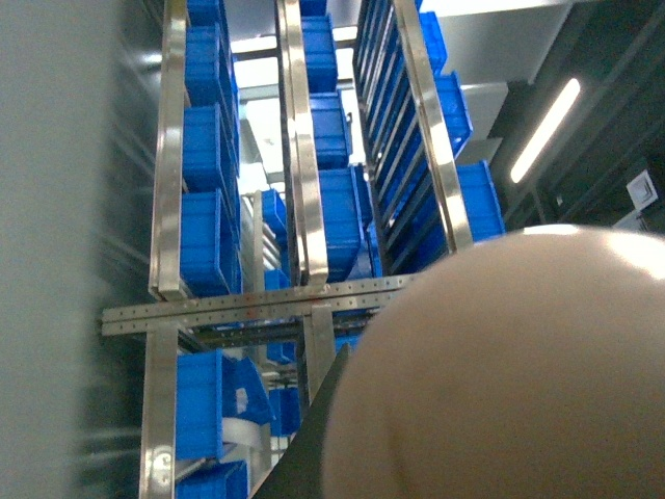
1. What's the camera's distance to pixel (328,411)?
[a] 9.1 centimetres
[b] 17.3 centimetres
a
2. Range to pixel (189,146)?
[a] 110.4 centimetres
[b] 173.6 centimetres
b
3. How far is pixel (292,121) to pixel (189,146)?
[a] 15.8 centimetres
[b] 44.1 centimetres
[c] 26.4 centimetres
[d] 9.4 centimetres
b
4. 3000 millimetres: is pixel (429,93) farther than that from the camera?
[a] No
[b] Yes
a
